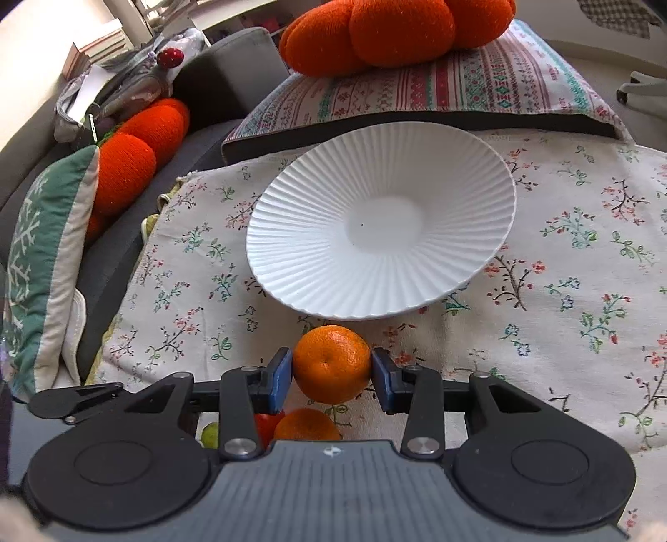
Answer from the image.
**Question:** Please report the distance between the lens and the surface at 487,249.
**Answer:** 0.163 metres

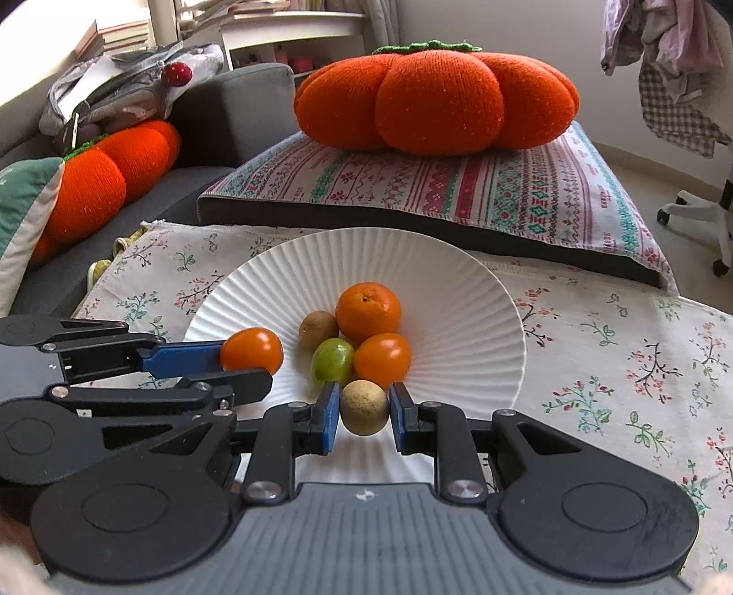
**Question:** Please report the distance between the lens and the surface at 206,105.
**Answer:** 0.452 metres

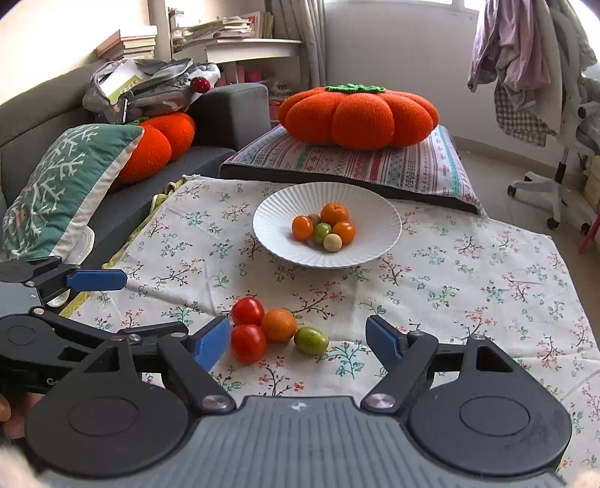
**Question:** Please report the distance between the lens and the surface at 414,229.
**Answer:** 0.432 metres

